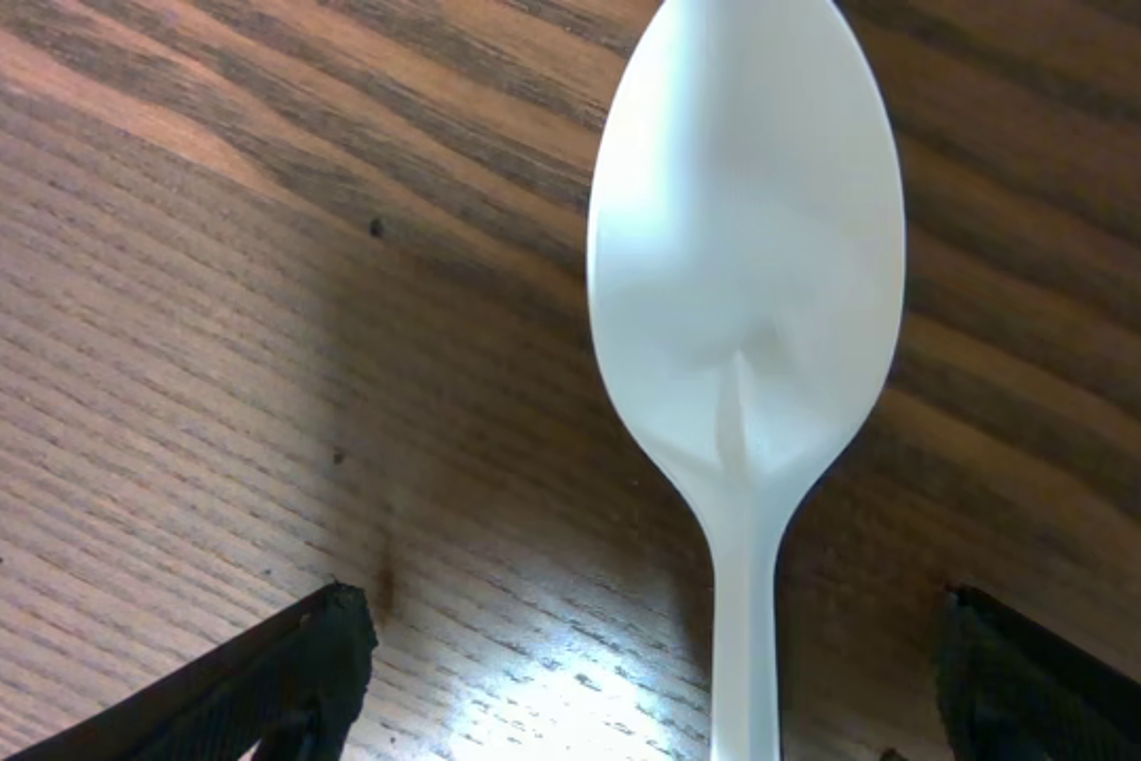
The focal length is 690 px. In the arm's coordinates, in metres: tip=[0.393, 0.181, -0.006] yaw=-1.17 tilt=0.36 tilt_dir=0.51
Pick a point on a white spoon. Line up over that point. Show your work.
White spoon: at (749, 220)
Where the gripper would land: (636, 612)
Offset right in the picture: about 0.013 m
Offset up in the picture: about 0.054 m
Picture right, in the arm's axes = (cos(yaw), sin(yaw)) = (cos(-1.17), sin(-1.17)) = (0.390, -0.921)
Picture up, in the arm's axes = (-sin(yaw), cos(yaw)) = (0.921, 0.390)
Move = offset right * picture right + offset up * picture up = 0.013 * (0.390, -0.921) + 0.054 * (0.921, 0.390) = (0.055, 0.009) m
New position = tip + move = (0.393, 0.181) + (0.055, 0.009) = (0.448, 0.190) m
Length of the move = sqrt(0.055^2 + 0.009^2) = 0.056 m
Already lined up (within 0.02 m)? 0.056 >= 0.02, so no
